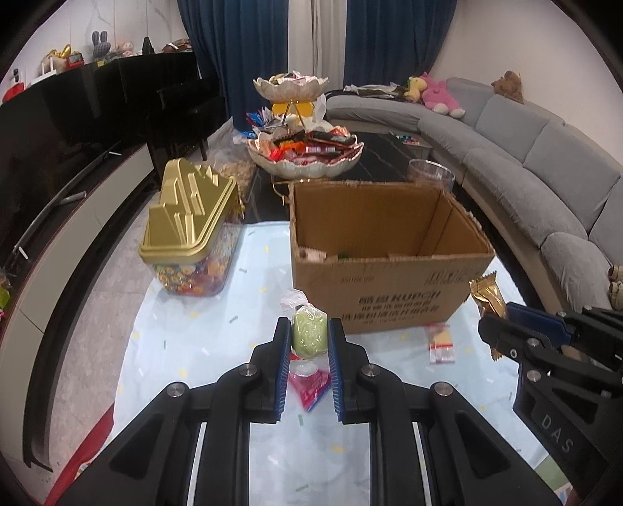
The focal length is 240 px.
### Tell me how far into the scene pixel (203, 204) sits, measured from the camera. No need to be exact. Don't use digits.
Thirty-three centimetres.

### Please compute the straight-line distance between pixel (474, 400) and pixel (264, 81). No need to be exact. Don't use digits.
Seventy-three centimetres.

### Estimate, in the real 3D scene, the distance from pixel (396, 145) to pixel (172, 302). No need to be exact. Don't use digits.
Ninety-six centimetres.

### Range to pixel (172, 302)? No need to be exact. Don't use digits.
Thirty-five centimetres.

### How far back from the lens is pixel (396, 145)? No need to be exact. Don't use digits.
Eighty-six centimetres.

### Is pixel (513, 236) or is pixel (128, 213) the farther one from the camera?
Pixel (128, 213).

### I want the one farther from the camera, pixel (264, 81) or pixel (474, 400).
Pixel (264, 81).

### What distance separates pixel (128, 213) from pixel (513, 236)? No need to be exact. Don't use digits.
Two hundred twelve centimetres.

